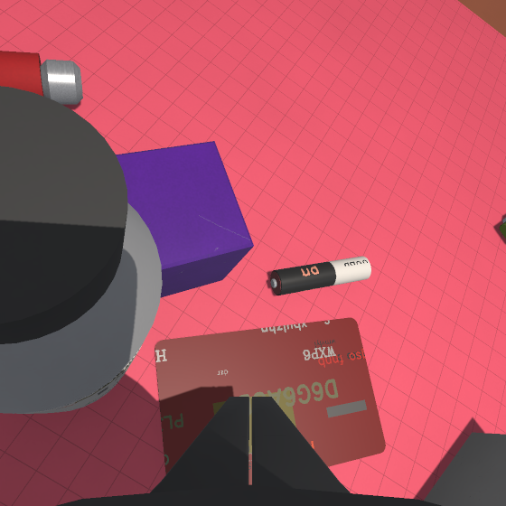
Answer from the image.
range to the plug at [42, 77]:
15.8 cm
required lateral move for the point at [151, 463]:
left
fingertip distance (the block at [187, 212]):
6.2 cm
end effector advance needed to reach the battery at [320, 275]:
4.6 cm
wrist-cam TCP alignment to the bottle at [67, 260]:
left by 2.1 cm, up by 4.9 cm
wrist-cam TCP alignment to the plug at [42, 77]:
left by 7.7 cm, up by 11.1 cm
the card at [280, 369] offset from gripper (L/R):
right by 1.2 cm
the battery at [320, 275] lateral displacement from the fingertips:
right by 2.8 cm
